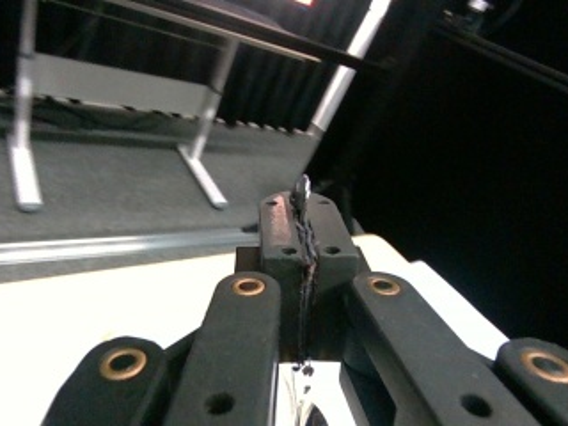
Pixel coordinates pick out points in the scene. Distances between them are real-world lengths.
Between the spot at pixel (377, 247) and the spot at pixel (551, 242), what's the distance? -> Just about 74.5 cm.
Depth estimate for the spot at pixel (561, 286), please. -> 113.0 cm from the camera.
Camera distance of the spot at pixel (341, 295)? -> Roughly 8.3 cm.
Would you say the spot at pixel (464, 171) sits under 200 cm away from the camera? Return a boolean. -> true
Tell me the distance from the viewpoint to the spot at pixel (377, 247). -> I'd say 70.6 cm.
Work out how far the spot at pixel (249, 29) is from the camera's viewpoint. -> Around 107.4 cm.
